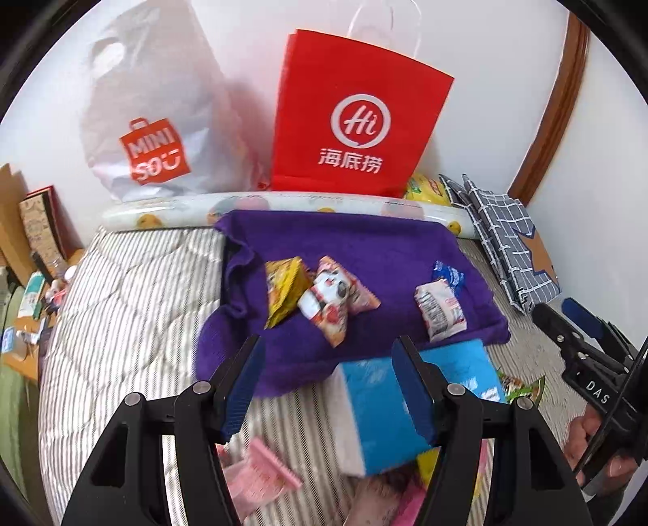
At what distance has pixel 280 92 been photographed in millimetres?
252

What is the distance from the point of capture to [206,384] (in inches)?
2.86

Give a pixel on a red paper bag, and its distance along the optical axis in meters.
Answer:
(356, 112), 0.284 meters

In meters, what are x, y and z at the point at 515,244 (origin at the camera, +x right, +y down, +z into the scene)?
(0.401, -0.065, 0.424)

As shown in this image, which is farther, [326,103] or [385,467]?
[326,103]

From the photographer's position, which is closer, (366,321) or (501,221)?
(366,321)

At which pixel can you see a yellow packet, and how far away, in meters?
[282,287], 0.218 meters

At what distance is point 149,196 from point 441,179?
56.7 cm

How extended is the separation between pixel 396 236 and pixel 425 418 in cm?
32.7

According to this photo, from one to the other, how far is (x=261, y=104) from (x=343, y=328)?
385mm

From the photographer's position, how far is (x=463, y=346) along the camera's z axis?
20.0 centimetres

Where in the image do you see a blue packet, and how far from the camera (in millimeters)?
[447, 275], 313 millimeters

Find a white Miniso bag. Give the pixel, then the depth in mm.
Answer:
(154, 121), 193 mm

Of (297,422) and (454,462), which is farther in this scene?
(297,422)

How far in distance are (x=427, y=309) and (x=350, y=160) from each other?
237 millimetres

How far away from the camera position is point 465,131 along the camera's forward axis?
44.0 centimetres

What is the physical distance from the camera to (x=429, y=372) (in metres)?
0.083

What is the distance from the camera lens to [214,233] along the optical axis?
1.018ft

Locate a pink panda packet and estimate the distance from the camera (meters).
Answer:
(336, 300), 0.207 meters

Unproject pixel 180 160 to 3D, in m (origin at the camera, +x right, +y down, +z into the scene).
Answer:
(-0.185, -0.143, 0.248)

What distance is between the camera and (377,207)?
0.353 meters

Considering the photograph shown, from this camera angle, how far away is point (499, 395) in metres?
0.171

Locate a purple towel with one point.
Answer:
[365, 242]
